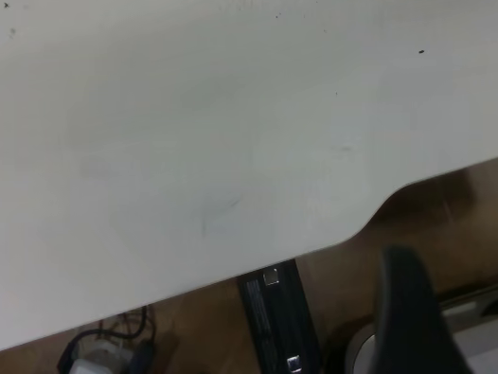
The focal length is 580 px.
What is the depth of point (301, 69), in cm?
41.7
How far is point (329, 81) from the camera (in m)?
0.42
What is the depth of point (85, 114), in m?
0.41
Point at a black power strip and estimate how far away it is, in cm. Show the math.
Location: (275, 317)
Edges: (251, 331), (310, 315)
Size in the image = √((310 - 251)² + (331 - 315)²) = 61 px
Physical size ≈ 11.8 cm
Distance = focal length · physical size / size in the image = 580 · 11.8 / 61 = 112.2 cm
